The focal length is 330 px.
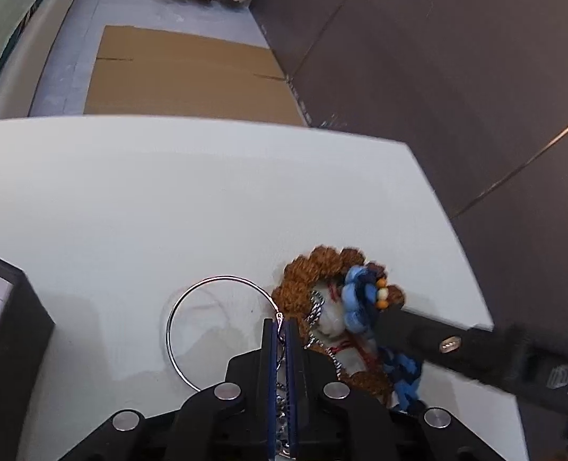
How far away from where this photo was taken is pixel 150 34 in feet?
3.179

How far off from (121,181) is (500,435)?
1.124 ft

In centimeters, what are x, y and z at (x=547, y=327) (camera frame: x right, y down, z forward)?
(50.0, 17.5, 44.7)

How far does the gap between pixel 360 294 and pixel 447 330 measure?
0.048m

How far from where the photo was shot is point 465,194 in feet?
2.005

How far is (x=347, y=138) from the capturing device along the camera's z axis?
27.6cm

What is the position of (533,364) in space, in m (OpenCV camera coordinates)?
(0.071, 0.037, 0.066)

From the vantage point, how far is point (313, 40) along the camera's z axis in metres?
1.006

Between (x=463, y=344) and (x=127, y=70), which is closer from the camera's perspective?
(x=463, y=344)

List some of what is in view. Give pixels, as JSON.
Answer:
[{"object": "silver chain", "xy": [284, 428]}]

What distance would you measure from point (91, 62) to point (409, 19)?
0.920 meters

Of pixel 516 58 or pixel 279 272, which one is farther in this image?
pixel 516 58

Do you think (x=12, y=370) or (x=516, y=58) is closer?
(x=12, y=370)

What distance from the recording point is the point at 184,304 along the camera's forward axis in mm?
146

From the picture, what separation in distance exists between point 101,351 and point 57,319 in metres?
0.025

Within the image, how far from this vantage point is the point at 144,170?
17.0 centimetres

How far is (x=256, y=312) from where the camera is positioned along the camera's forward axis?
161mm

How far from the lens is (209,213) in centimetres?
17.7
